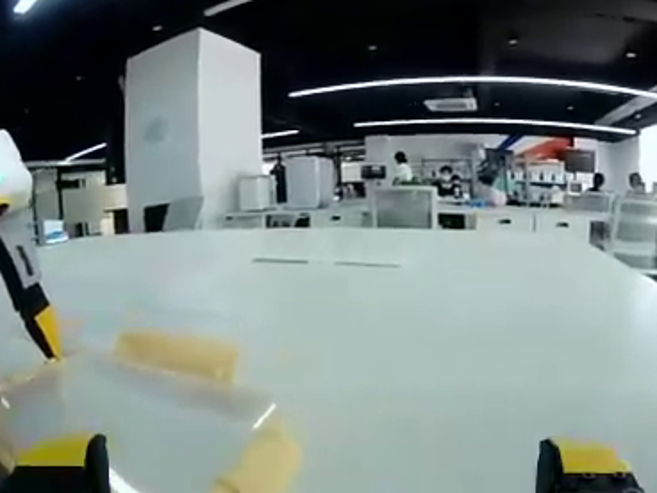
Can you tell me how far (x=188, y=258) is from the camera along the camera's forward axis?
846mm

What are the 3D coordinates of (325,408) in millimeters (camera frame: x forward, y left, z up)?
(215, 1, -98)

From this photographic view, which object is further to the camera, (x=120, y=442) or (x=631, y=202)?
(x=631, y=202)

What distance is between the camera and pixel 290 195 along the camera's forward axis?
117.61 inches

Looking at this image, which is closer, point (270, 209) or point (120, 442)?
point (120, 442)

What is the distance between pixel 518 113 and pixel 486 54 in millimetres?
1795

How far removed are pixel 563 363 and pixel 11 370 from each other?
47.4 centimetres

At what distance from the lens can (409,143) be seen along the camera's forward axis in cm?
574.1

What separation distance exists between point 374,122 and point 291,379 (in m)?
5.78

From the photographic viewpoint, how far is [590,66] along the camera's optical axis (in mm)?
3634

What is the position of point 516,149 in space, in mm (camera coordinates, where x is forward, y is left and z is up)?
(5479, -3046, 1638)

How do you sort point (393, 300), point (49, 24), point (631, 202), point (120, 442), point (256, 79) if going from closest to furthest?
point (120, 442)
point (393, 300)
point (631, 202)
point (49, 24)
point (256, 79)

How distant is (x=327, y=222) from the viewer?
2.81m

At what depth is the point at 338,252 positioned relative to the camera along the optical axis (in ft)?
2.58

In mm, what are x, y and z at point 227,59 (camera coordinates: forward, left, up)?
(3372, 992, 1892)

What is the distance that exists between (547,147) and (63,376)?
6589 millimetres

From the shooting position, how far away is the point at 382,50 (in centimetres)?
405.7

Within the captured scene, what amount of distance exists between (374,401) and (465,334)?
0.14 metres

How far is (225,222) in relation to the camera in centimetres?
329.0

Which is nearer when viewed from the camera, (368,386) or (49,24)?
(368,386)

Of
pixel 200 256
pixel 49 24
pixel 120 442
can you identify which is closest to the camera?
pixel 120 442

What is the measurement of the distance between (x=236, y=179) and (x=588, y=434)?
3.59 m

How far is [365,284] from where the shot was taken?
51.4cm
